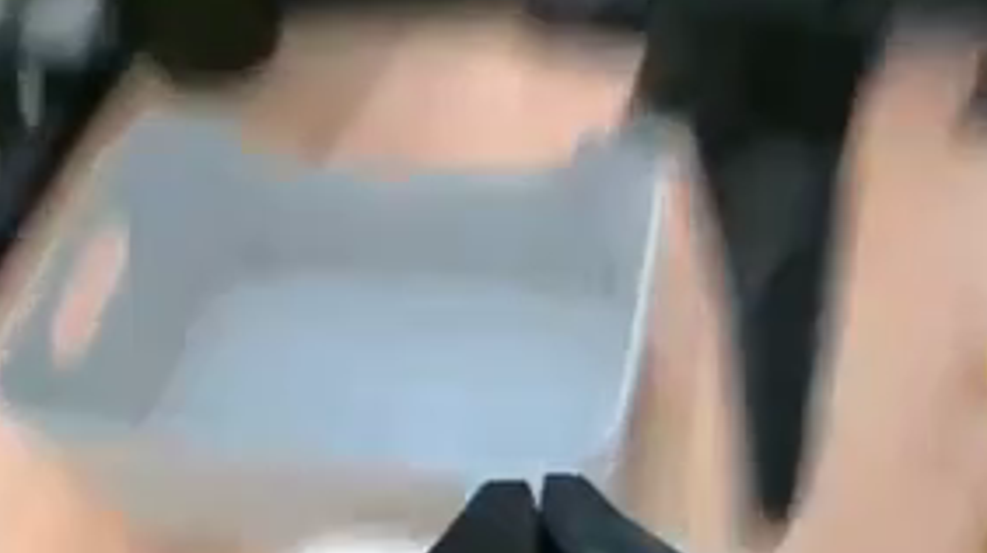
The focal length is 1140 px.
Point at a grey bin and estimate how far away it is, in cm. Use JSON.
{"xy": [365, 348], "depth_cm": 42.3}
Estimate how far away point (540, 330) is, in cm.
41.1
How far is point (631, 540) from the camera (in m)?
0.089
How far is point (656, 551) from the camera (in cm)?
8.8
